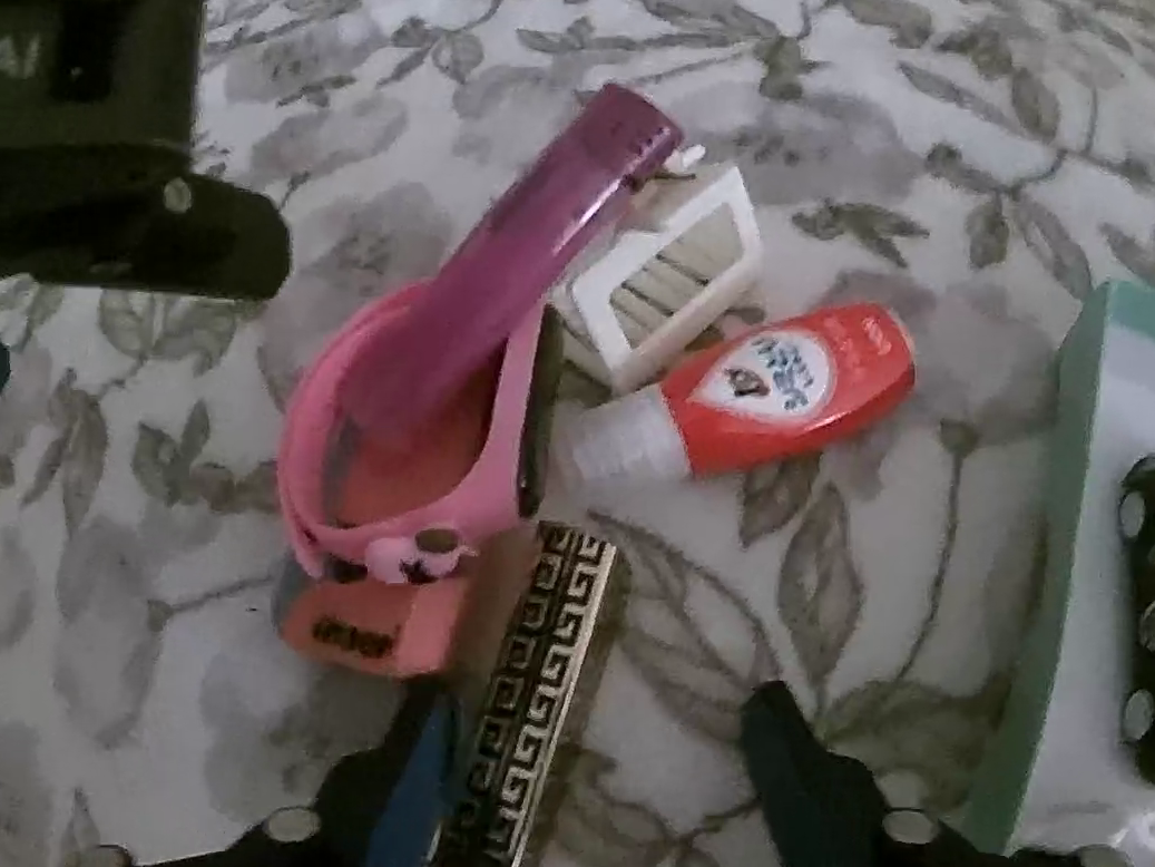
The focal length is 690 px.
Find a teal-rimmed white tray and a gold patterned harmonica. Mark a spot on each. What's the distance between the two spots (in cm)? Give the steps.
Teal-rimmed white tray: at (1043, 620), depth ≈ 10.6 cm
Gold patterned harmonica: at (520, 749), depth ≈ 10.9 cm
Offset across the image ≈ 9.7 cm
Depth offset = 10.9 - 10.6 = 0.3 cm
Distance = √(offset across the image² + depth offset²) = √(9.7² + 0.3²) = 9.7 cm
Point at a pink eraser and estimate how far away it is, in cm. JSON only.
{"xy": [370, 625], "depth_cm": 11.8}
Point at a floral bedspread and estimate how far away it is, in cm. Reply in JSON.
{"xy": [861, 97], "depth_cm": 17.8}
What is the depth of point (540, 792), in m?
0.107
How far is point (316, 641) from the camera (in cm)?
11.8
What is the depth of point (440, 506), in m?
0.108
